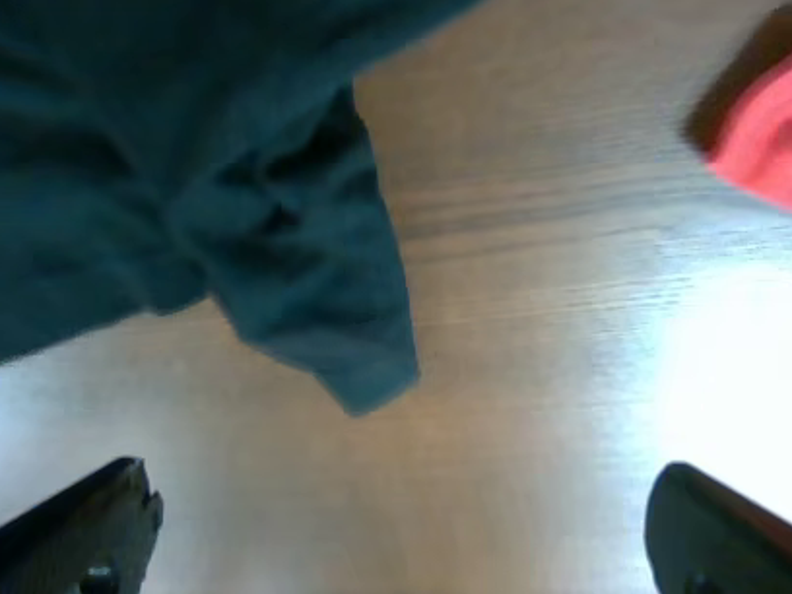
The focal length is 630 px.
Q: If I want the jaws centered on the dark cloth at (80, 148) vertically in the wrist view, how far up or down do I go?
A: 1.4cm up
Q: How far to go forward till I'm level with the dark cloth at (80, 148)?
A: 15.4cm
Q: What side-to-side motion aligns the claw with the dark cloth at (80, 148)?
A: 11.8cm left
